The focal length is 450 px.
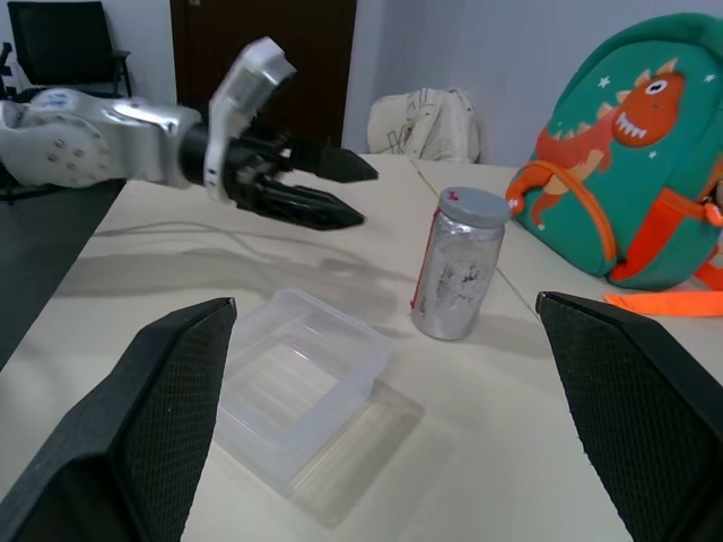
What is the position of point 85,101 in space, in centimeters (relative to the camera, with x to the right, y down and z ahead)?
(-19.3, -12.2, 31.6)

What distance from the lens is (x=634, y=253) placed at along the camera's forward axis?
1.501ft

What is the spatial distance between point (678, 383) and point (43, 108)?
0.38 m

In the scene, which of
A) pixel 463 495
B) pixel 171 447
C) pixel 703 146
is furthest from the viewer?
pixel 703 146

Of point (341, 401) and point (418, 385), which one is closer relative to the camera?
point (341, 401)

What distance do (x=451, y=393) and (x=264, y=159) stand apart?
21.4 cm

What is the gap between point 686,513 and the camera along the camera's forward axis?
0.06 metres

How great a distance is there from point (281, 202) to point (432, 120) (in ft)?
4.07

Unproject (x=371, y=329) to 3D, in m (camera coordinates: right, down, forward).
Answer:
(0.012, 0.044, 0.337)

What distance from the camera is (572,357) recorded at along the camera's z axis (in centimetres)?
8.8

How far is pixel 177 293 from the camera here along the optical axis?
372mm

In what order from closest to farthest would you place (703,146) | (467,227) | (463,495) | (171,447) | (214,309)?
(171,447), (214,309), (463,495), (467,227), (703,146)

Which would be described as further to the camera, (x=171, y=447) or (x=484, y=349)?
(x=484, y=349)

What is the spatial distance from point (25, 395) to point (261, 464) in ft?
0.50

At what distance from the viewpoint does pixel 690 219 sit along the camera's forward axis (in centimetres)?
42.1

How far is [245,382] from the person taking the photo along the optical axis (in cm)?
30.0

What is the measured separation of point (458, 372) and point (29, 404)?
0.931 feet

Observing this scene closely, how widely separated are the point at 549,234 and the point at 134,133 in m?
0.46

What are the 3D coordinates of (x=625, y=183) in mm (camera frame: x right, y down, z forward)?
(284, -92, 463)

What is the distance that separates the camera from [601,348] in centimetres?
7.9

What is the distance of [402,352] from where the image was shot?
0.35 metres

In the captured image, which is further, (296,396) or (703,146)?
(703,146)

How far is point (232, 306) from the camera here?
9.7cm
